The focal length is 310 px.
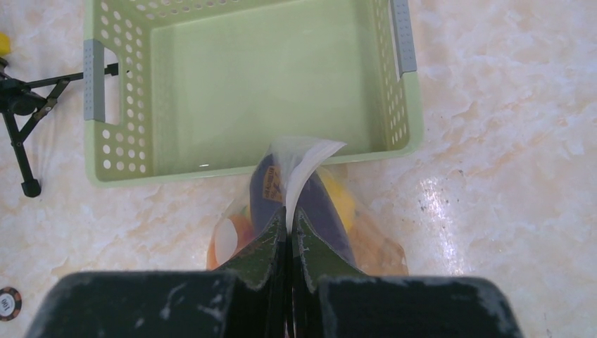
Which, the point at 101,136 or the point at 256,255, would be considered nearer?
the point at 256,255

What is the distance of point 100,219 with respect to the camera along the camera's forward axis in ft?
1.188

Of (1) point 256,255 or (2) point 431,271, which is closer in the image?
(1) point 256,255

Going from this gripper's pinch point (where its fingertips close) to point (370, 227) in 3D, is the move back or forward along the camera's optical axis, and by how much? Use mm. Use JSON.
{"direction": "forward", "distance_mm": 156}

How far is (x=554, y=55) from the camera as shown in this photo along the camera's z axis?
0.971 ft

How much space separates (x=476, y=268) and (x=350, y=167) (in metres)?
0.155

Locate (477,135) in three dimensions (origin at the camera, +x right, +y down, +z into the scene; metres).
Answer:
(0.178, -0.035, 0.301)

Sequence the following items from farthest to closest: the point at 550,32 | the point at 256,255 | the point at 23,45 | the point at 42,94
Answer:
the point at 23,45
the point at 42,94
the point at 550,32
the point at 256,255

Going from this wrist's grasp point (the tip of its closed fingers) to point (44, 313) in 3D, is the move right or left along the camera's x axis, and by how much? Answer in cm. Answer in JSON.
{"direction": "left", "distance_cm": 2.3}

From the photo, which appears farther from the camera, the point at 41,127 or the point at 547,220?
the point at 41,127

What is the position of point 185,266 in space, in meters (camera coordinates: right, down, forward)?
(-0.127, 0.107, 0.339)

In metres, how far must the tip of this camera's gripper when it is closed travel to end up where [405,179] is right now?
0.195

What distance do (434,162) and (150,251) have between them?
1.071ft

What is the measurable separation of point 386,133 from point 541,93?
0.155 metres

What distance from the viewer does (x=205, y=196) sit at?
34.2 centimetres

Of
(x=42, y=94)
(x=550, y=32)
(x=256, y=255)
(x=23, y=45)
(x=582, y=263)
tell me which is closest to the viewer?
(x=256, y=255)

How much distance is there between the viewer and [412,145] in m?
0.233

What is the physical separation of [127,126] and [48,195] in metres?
0.161

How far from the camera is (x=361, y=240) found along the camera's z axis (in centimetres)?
29.4

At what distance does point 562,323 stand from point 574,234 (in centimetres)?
8.2

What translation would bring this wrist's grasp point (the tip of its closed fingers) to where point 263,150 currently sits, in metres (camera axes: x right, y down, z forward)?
(-0.035, -0.043, 0.186)

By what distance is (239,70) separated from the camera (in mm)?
348

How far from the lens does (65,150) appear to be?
0.379 meters

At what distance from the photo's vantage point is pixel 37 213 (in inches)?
14.87

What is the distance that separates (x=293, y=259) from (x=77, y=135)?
0.410 metres

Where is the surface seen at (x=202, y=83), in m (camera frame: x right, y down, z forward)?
(-0.112, -0.102, 0.354)

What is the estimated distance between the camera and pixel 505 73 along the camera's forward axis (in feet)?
0.990
